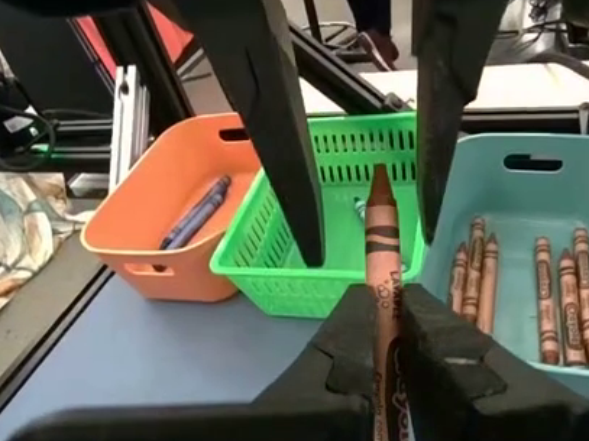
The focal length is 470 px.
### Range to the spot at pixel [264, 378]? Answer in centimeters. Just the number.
26.0

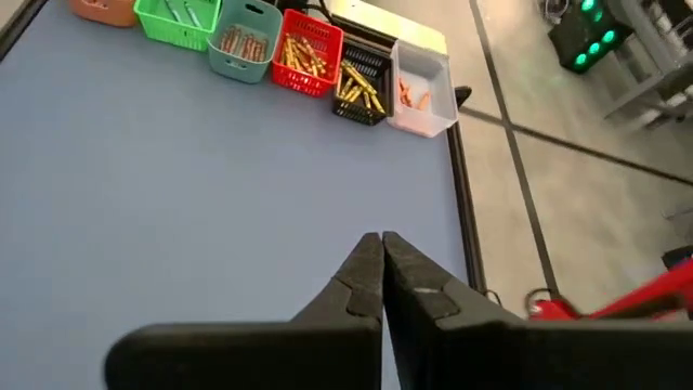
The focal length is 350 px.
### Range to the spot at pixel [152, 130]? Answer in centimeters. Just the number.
50.0

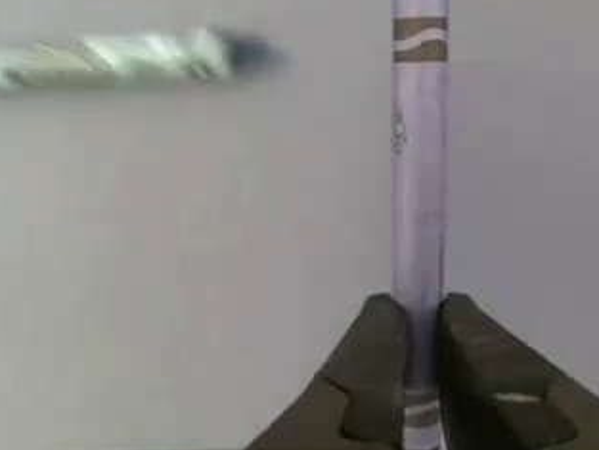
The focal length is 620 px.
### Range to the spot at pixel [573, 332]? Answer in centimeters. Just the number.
13.7

